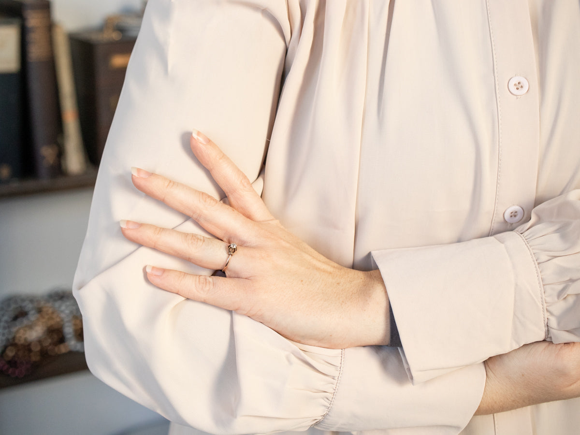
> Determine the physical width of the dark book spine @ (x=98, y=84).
It measures about 5.9 centimeters.
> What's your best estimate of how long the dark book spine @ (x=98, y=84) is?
Estimated 16.2 centimeters.
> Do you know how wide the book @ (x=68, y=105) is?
Best guess: 2.0 centimeters.
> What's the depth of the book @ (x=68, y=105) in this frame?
I'd say 93.5 centimeters.
